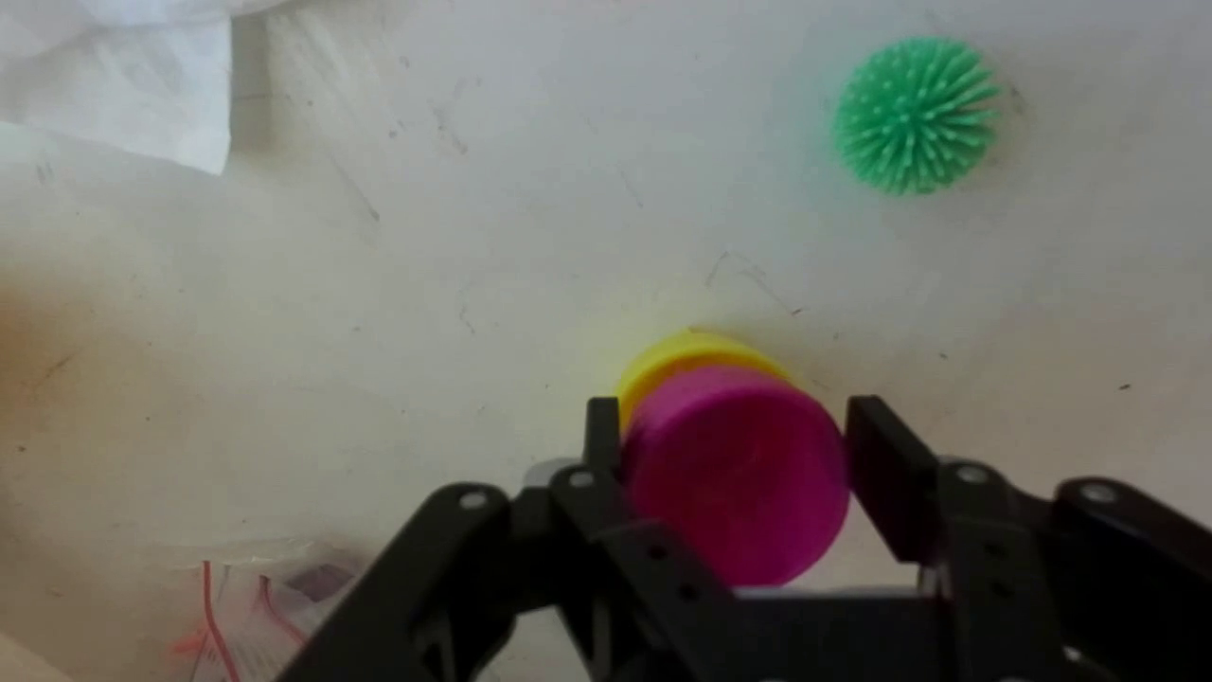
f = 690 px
The span of the spiky green ball at pixel column 916, row 116 from edge to edge is 4.0 centimeters.
Relative to the camera, the pink bowl at pixel column 742, row 454 sits at a depth of 18.1 centimeters.
Judging by eye, the spiky green ball at pixel column 916, row 116 is 17.2 centimeters from the camera.
